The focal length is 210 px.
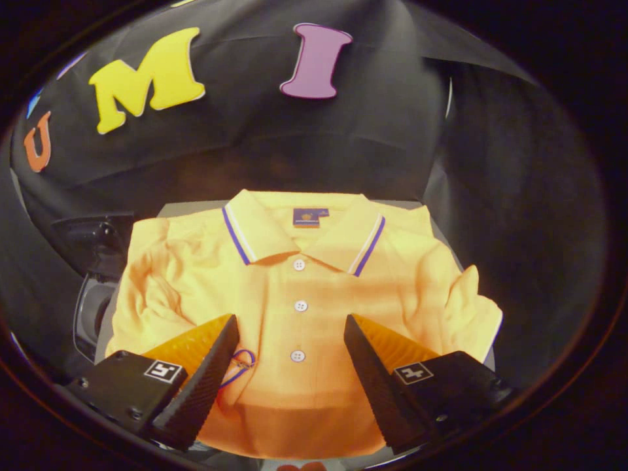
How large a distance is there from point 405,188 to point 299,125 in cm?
37.3

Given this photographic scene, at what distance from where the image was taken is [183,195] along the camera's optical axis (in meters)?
0.56

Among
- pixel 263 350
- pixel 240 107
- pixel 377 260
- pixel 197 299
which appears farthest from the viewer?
pixel 240 107

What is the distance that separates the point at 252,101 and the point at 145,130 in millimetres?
308

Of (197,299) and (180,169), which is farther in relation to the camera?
(180,169)

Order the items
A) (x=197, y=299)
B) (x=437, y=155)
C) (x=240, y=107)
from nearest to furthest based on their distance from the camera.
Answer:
(x=197, y=299)
(x=240, y=107)
(x=437, y=155)

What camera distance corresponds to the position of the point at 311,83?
1.190ft

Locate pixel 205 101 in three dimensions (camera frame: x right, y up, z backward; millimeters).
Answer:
(-248, 373, -349)

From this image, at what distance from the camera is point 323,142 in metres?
0.50

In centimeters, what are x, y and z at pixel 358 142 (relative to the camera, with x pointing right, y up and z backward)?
(12.0, 27.8, -49.7)

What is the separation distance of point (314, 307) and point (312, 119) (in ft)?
1.62

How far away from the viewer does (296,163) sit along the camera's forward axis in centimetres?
54.1

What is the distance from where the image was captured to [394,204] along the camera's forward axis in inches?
10.69

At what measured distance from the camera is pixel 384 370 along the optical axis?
2.78 inches

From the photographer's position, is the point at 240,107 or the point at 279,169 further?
the point at 279,169

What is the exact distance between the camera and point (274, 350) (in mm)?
119

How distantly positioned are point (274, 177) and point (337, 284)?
488 millimetres

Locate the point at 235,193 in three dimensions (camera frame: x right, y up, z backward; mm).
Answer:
(-237, 146, -597)

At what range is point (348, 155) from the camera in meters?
0.53

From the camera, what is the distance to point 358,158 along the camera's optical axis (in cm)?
53.0

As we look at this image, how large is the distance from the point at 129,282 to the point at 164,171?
51.3 centimetres

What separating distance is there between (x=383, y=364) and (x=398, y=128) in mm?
573
